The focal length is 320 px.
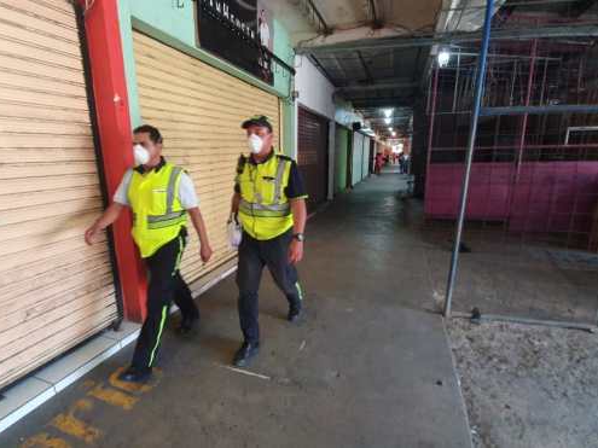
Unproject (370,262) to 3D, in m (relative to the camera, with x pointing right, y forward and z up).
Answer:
(1.01, 4.75, -0.56)

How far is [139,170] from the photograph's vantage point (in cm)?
218

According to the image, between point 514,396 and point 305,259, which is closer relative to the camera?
point 514,396

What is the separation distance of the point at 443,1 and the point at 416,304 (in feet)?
12.7

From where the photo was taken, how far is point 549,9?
5.59 meters

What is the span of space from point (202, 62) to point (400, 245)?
415cm

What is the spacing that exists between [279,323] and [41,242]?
2020mm

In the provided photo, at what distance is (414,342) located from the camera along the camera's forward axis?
2.79 m

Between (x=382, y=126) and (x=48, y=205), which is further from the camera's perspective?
(x=382, y=126)

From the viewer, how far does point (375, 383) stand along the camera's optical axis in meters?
2.28

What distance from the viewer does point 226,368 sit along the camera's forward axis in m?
2.36

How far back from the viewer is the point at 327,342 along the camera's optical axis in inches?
108

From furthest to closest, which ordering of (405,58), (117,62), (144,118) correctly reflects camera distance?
(405,58) > (144,118) > (117,62)

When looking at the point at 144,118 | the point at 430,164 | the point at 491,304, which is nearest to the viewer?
the point at 144,118

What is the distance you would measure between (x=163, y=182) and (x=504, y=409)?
2.61m

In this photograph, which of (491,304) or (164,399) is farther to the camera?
(491,304)

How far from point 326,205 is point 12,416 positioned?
8.35m

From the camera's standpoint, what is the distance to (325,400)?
6.90ft

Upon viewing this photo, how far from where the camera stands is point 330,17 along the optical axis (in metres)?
5.47

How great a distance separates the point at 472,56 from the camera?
22.4ft

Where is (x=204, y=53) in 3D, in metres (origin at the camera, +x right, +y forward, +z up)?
(-1.03, 3.37, 1.84)

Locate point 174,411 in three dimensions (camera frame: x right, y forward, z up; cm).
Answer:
(-80, 196, -119)

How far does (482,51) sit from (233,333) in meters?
3.15
